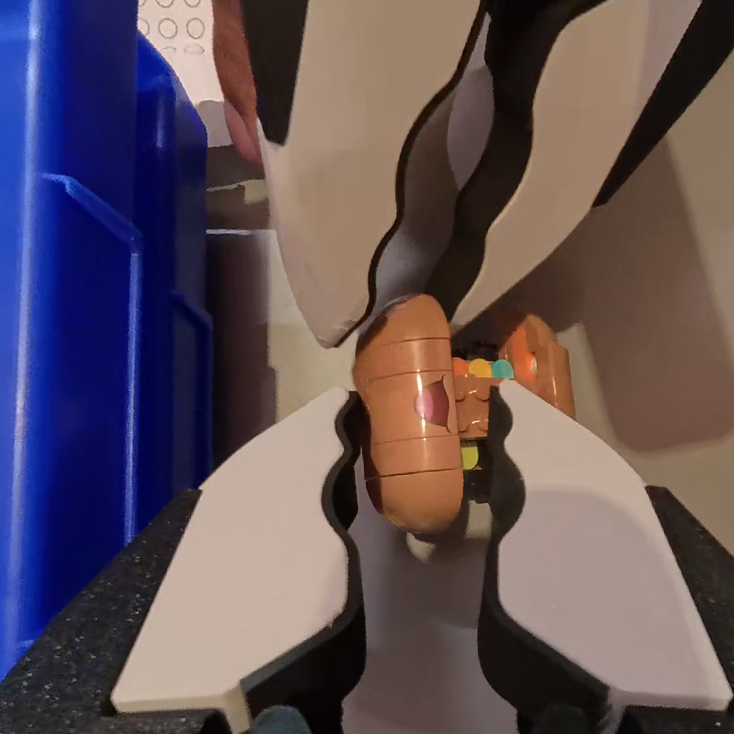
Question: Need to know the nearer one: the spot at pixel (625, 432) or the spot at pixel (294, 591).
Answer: The spot at pixel (294, 591).

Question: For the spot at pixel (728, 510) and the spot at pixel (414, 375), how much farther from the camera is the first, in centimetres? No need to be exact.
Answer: ~4 cm.

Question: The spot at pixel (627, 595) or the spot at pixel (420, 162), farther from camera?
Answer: The spot at pixel (420, 162).

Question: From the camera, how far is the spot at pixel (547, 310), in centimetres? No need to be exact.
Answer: ~19 cm.

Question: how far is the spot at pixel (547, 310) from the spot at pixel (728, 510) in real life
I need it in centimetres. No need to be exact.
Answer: ~9 cm.

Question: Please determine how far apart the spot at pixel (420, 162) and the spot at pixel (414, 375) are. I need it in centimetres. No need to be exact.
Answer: ~11 cm.

